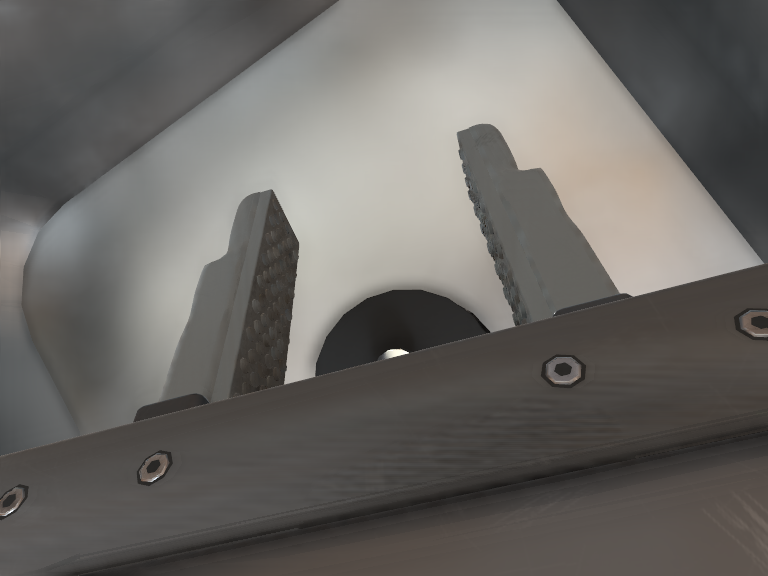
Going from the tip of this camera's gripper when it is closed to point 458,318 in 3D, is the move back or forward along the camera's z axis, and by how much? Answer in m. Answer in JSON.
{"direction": "forward", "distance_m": 0.084}

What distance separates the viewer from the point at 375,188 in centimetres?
25.3

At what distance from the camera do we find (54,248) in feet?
0.897

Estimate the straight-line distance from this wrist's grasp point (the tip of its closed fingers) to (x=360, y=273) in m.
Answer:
0.103

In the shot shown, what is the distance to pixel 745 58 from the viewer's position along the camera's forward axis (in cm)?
18.5

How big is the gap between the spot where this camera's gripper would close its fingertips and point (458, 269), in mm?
102

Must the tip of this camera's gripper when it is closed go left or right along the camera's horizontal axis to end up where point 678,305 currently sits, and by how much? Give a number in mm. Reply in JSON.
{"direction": "right", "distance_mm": 37}

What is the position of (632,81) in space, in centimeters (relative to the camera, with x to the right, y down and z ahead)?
(10.6, -8.8, 22.8)

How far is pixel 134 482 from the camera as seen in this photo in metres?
0.066

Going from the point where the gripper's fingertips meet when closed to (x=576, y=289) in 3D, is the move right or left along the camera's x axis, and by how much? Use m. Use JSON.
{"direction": "right", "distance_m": 0.034}

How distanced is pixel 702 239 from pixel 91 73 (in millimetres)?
270

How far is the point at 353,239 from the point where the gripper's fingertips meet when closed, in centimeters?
10.3

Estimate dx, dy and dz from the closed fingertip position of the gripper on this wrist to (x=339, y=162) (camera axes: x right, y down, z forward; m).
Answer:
(-0.018, -0.033, 0.106)

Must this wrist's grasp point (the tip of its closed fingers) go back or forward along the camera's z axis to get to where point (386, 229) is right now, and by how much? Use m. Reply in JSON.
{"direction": "forward", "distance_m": 0.100}

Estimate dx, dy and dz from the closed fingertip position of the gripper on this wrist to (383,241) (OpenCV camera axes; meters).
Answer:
(0.003, 0.005, 0.100)

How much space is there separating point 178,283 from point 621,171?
213mm

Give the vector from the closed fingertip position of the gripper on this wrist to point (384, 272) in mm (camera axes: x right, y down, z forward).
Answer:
(3, 20, 99)

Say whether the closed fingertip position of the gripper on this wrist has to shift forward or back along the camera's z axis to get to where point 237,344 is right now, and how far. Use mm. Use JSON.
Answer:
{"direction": "back", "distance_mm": 49}

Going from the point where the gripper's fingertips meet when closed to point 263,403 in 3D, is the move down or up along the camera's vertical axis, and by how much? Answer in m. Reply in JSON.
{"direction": "down", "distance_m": 0.042}
